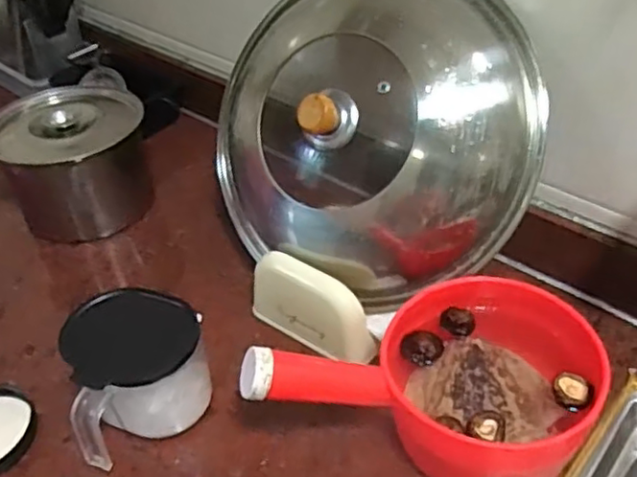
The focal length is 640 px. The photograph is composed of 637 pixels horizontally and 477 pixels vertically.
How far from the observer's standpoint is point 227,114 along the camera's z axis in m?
0.689

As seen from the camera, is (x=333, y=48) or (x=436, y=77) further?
(x=333, y=48)

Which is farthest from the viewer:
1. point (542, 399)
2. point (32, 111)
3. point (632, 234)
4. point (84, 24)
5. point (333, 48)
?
point (84, 24)

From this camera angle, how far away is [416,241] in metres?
0.606

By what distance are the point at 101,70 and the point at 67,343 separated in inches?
24.47

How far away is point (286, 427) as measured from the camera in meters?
0.568

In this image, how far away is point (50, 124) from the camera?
77.6 cm

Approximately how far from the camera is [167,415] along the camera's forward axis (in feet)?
1.845

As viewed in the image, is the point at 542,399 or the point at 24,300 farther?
the point at 24,300

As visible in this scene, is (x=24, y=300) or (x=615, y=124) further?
(x=24, y=300)

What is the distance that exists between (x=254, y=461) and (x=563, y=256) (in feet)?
1.230

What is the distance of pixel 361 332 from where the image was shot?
23.54 inches

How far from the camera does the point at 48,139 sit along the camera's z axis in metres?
0.780

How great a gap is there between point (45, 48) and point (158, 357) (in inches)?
29.57

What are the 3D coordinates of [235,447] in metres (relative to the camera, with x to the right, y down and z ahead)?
(-0.071, 0.181, 0.558)

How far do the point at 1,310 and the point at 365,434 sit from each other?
424 millimetres

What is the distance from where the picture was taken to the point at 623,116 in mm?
537

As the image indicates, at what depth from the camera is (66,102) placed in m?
0.791

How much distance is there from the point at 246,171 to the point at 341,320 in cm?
19.3

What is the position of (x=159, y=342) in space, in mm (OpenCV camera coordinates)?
(-127, 84, 525)

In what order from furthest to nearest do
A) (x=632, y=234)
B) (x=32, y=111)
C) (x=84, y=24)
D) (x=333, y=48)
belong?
(x=84, y=24), (x=32, y=111), (x=333, y=48), (x=632, y=234)

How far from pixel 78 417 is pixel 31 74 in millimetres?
826

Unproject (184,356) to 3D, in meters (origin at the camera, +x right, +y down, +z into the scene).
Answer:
(-0.108, 0.096, 0.528)
